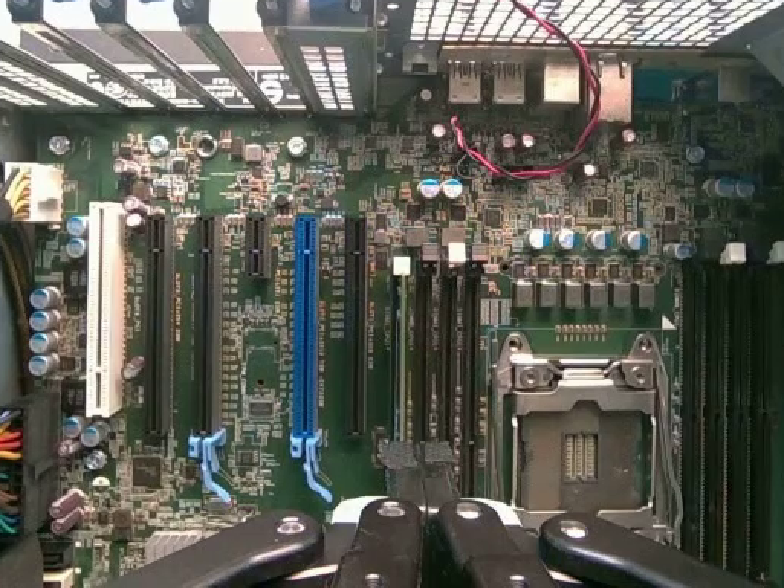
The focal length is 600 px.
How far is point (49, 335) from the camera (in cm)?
24.9
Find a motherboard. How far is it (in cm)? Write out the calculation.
Position in the image: (303, 297)
Endpoints: (53, 342), (701, 315)
Size in the image = sqrt((701 - 53)^2 + (342 - 315)^2) = 649 px
Physical size ≈ 27.6 cm
Distance from the camera = focal length * physical size / size in the image = 600 * 27.6 / 649 = 25.5 cm
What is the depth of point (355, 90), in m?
0.214
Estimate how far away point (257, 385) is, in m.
0.255
